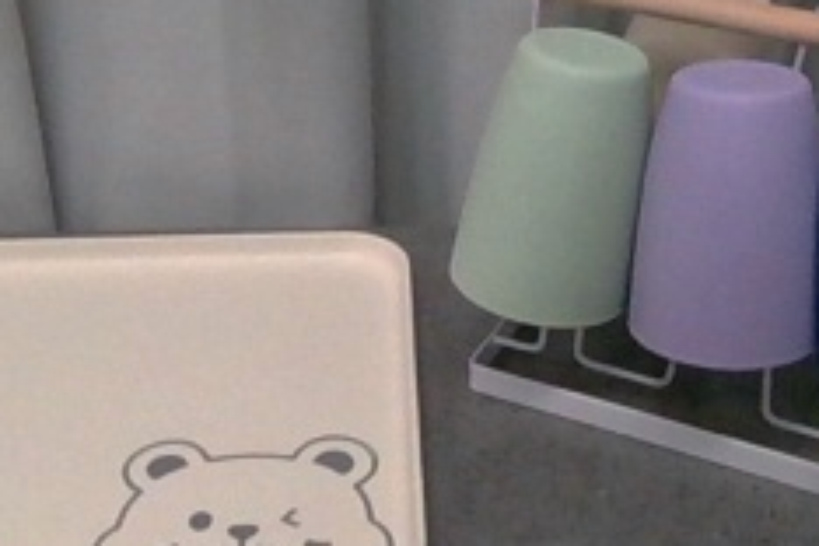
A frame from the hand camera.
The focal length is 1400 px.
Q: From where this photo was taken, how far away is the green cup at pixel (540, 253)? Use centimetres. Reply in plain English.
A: The green cup at pixel (540, 253) sits 57.4 centimetres from the camera.
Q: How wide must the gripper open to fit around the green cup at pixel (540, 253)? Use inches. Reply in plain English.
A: From the image, the width of the green cup at pixel (540, 253) is estimated at 2.7 inches.
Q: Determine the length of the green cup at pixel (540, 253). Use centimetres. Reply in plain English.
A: The true length of the green cup at pixel (540, 253), not its pixel size, is 12.1 centimetres.
